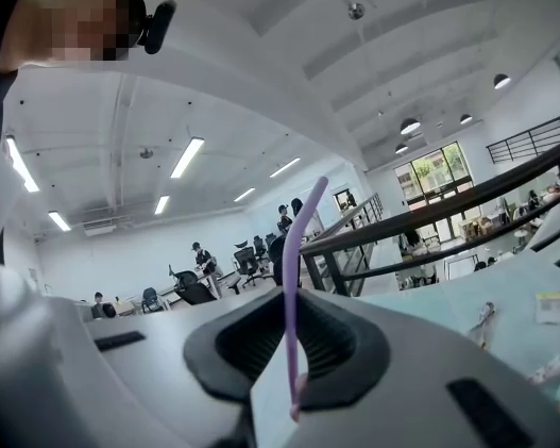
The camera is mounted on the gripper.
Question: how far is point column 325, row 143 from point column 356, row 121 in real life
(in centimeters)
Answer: 334.4 cm.

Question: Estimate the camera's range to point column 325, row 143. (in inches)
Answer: 92.9 in.

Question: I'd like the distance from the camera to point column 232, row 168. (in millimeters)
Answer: 5135 mm.

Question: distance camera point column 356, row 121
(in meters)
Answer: 4.327 m.

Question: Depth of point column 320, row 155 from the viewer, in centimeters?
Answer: 514.3 cm.

